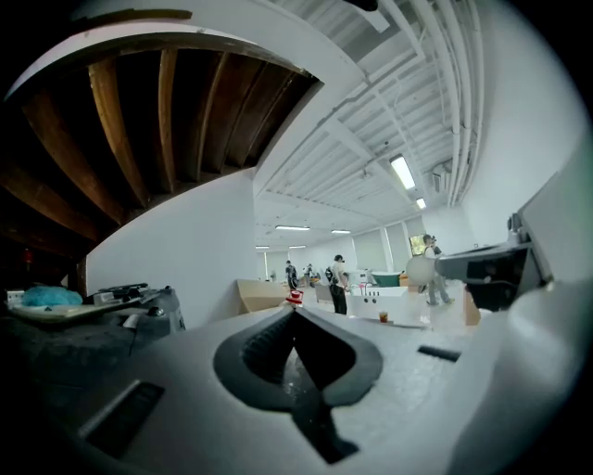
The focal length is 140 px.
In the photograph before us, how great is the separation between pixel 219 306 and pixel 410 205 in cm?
535.4

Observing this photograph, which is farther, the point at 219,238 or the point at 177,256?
the point at 219,238

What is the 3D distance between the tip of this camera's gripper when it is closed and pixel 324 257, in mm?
5863

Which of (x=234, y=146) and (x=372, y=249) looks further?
(x=372, y=249)

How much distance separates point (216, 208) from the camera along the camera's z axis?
1342 millimetres

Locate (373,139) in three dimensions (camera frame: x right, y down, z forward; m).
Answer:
(1.033, -1.273, 1.452)

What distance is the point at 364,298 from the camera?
2.69 m

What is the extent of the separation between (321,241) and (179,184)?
5.52 m

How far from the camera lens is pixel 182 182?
3.542 feet

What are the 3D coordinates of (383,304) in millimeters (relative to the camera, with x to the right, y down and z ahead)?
(1776, 1348, 2363)

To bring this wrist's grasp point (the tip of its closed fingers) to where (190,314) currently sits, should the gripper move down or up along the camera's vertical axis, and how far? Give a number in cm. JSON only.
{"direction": "down", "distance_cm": 63.3}

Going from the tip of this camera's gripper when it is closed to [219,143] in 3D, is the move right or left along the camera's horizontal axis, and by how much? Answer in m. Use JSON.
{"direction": "left", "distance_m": 0.639}

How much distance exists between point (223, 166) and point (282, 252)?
4.64 metres

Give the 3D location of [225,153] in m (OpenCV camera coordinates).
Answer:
(-0.625, -0.766, 1.086)

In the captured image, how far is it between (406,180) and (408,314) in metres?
2.65

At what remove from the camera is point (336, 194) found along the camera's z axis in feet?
9.54

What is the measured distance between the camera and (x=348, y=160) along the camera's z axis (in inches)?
73.40

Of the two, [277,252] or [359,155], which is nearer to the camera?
[359,155]

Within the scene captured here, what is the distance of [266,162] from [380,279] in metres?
5.26

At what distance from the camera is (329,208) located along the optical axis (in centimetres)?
348.2

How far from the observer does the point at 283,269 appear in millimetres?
5567

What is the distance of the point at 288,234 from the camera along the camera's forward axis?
4.88 meters

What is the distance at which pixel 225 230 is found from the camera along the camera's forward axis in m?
1.38

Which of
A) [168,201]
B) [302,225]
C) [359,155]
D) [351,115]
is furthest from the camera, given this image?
[302,225]

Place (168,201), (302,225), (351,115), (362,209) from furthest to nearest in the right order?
(302,225)
(362,209)
(351,115)
(168,201)

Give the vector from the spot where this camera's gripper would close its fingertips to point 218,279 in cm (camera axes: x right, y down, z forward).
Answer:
(-74.9, 35.8, 112.3)

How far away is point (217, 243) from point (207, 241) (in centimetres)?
10.3
